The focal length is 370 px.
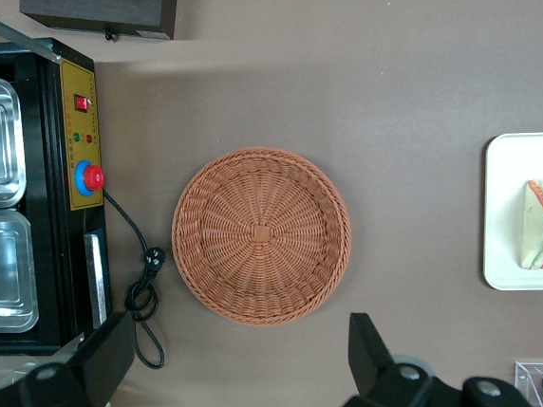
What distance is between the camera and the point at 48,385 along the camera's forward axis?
99 millimetres

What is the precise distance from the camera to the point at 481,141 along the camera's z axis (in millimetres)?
613

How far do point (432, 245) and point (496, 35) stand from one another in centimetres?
36.0

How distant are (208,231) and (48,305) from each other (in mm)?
261

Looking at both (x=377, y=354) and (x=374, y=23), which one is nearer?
(x=377, y=354)

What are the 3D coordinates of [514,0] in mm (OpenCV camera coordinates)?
(393, -328, 589)

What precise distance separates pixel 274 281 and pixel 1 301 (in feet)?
1.459

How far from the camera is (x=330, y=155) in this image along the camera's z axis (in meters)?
0.632

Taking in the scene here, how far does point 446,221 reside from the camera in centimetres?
63.0

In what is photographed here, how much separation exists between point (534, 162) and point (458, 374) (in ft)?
1.276

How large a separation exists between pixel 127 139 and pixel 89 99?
0.290 feet

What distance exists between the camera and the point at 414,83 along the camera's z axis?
612 mm

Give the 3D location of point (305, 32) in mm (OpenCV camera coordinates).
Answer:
(57, -288, 615)

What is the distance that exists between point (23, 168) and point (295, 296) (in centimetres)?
46.9

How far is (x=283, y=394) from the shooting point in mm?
679

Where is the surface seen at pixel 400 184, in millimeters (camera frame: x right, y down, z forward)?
(220, -32, 629)

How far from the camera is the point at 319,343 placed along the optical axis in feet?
2.182

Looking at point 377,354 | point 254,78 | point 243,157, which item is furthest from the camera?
point 254,78

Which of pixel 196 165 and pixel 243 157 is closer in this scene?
pixel 243 157

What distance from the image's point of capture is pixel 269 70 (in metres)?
0.625

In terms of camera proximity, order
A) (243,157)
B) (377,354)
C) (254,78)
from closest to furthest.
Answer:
(377,354) → (243,157) → (254,78)

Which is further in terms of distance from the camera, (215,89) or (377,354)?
(215,89)

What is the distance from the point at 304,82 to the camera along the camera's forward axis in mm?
623
